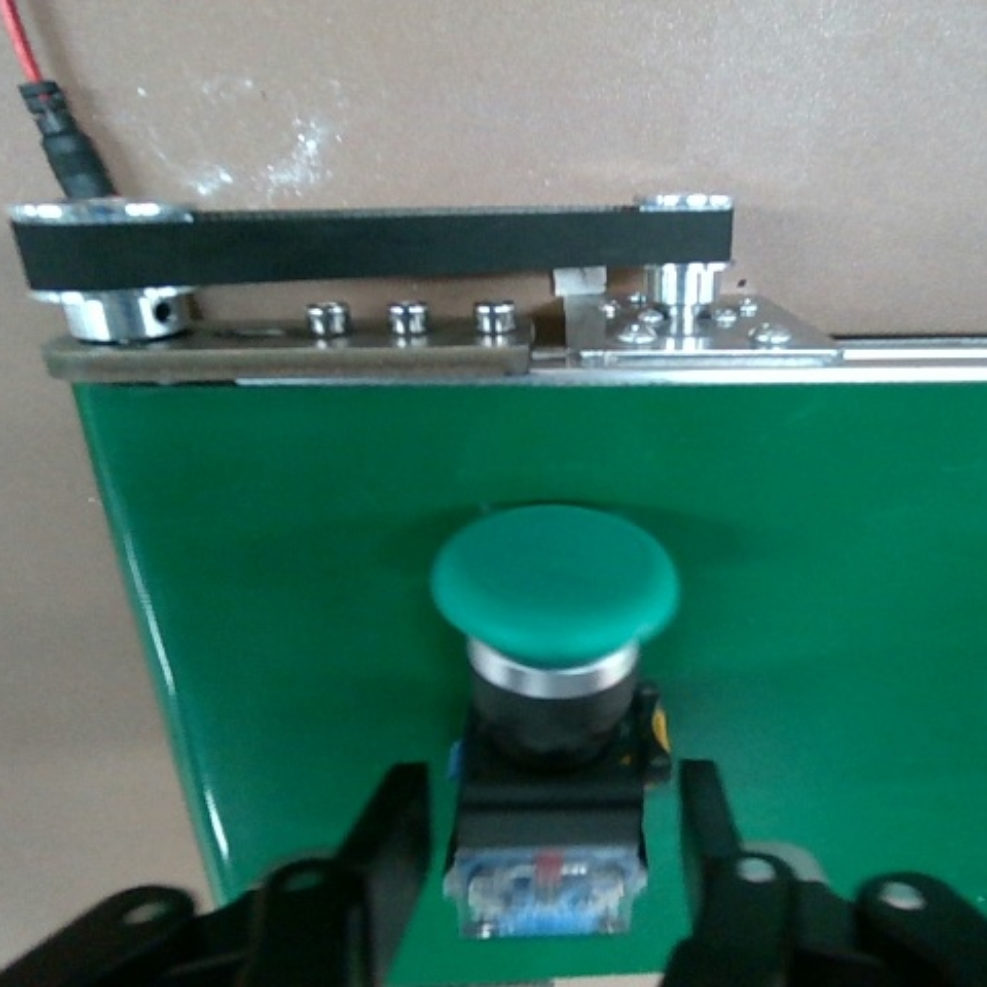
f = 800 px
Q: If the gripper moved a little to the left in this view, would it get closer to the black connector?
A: yes
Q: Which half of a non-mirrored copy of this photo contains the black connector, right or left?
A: left
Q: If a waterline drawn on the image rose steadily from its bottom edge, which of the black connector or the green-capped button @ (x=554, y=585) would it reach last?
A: the black connector
